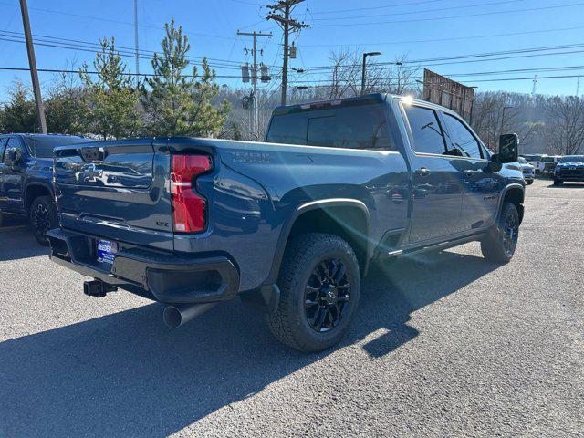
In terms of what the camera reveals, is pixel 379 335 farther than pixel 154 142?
Yes

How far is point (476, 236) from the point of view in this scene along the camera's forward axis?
534 centimetres

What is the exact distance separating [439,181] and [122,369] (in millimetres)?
3275

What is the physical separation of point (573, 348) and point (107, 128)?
21.3m

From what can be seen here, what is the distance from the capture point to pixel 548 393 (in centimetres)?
271

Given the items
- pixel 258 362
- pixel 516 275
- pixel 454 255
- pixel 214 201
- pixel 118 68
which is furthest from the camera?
pixel 118 68

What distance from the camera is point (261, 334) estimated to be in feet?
11.7

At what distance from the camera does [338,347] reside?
3.36 m

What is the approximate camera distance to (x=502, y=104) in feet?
198

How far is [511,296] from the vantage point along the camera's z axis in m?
4.61

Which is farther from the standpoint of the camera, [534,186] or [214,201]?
[534,186]

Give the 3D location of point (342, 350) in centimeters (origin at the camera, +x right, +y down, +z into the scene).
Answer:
(39, 102, 330)

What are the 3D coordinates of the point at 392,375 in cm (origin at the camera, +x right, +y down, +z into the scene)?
(69, 107, 291)

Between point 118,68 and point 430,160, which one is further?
point 118,68

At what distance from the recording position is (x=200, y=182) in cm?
239

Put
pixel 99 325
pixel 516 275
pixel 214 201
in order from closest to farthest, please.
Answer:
pixel 214 201
pixel 99 325
pixel 516 275

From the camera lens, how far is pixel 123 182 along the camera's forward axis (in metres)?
2.75

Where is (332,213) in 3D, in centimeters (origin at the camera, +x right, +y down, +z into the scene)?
(31, -5, 327)

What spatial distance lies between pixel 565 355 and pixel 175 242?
2.98m

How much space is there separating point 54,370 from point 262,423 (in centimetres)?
160

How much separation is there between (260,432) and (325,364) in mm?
868

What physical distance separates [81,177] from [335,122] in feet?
8.02

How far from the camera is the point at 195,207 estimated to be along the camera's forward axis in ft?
7.88
